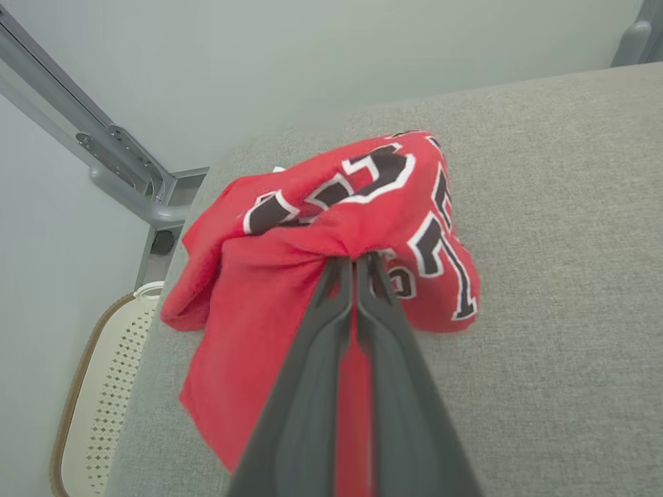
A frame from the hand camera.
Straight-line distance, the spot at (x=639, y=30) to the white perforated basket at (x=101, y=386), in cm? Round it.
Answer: 102 cm
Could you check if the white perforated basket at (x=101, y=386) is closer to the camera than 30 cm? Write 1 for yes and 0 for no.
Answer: 0
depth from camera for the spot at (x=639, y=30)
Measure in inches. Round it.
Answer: 19 in
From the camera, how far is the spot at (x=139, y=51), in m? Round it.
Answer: 0.57 m
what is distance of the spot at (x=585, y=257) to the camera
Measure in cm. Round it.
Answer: 21 cm
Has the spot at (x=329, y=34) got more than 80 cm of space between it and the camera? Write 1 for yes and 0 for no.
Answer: 0
